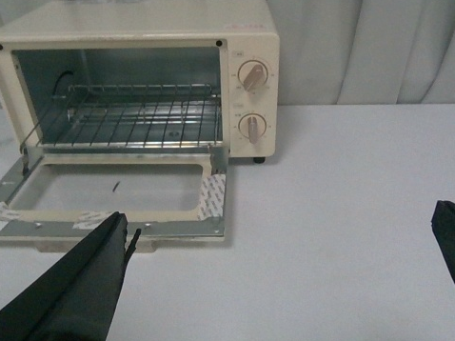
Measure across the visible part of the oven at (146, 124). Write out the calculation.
Real size ≈ 35.0 cm
Opposite edges: (11, 124), (275, 124)
Apparent size = 275 - 11 = 264 px
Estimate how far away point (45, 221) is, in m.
0.393
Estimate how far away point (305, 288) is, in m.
0.386
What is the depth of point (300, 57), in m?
0.657
